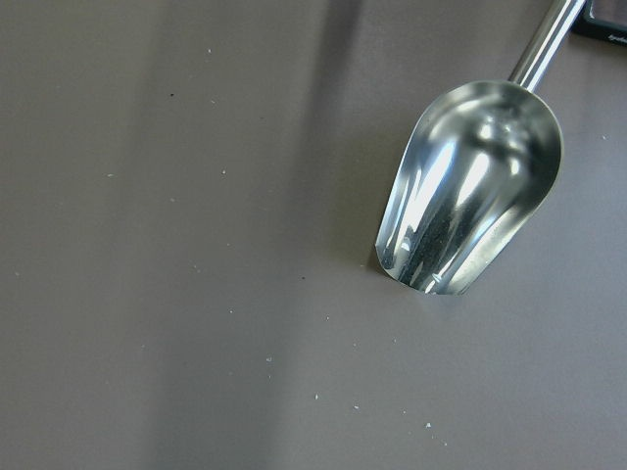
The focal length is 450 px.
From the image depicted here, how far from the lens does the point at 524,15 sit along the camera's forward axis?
13.43 inches

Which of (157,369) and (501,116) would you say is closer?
(501,116)

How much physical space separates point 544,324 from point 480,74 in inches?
7.43

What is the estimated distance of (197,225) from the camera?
1.087 ft

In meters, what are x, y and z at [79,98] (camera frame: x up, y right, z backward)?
(0.101, -0.176, -0.339)

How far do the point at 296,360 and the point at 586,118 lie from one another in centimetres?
27.7

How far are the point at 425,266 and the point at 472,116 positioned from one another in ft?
0.35

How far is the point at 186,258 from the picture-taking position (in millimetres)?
330

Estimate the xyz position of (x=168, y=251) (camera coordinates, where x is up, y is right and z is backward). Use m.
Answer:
(-0.013, -0.107, -0.330)

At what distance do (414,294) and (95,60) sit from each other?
29.5cm

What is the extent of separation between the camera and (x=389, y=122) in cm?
33.6

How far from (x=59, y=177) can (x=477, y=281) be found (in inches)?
12.43

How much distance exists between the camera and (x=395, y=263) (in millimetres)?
311

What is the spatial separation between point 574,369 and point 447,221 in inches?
5.61

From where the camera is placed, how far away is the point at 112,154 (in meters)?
0.34

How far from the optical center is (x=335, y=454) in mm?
319

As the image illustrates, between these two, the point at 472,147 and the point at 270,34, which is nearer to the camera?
the point at 472,147

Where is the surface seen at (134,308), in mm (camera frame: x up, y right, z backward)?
(-55, -130, -327)

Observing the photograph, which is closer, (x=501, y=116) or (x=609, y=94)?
(x=501, y=116)

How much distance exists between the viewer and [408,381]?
32.2 cm

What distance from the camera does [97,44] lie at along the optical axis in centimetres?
34.2
